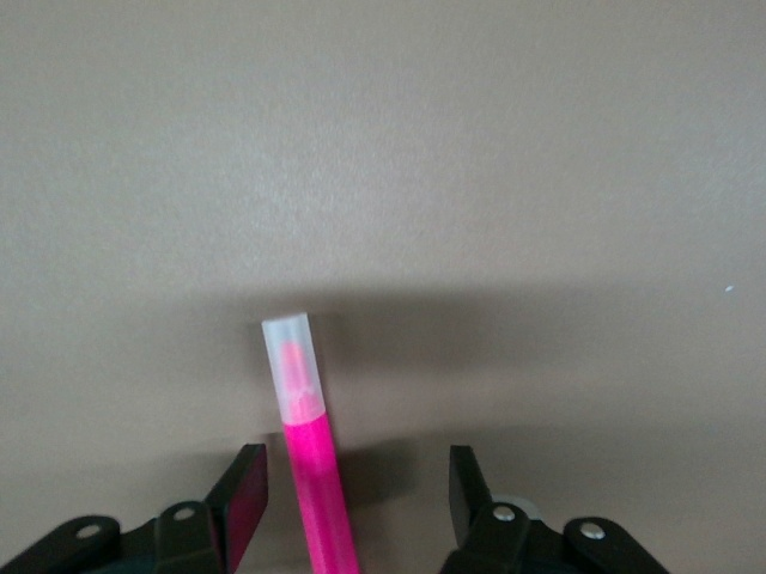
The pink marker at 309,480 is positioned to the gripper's left.
